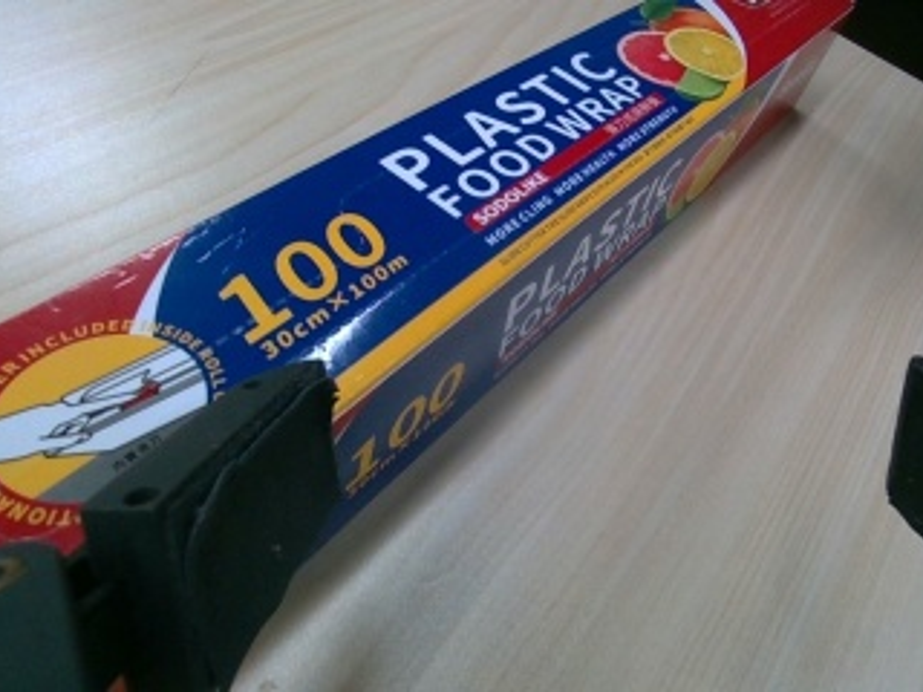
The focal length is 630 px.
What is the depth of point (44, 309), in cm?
11.3
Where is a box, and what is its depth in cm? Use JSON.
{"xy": [405, 266], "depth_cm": 13.5}
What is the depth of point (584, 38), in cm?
19.8
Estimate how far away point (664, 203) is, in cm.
21.4
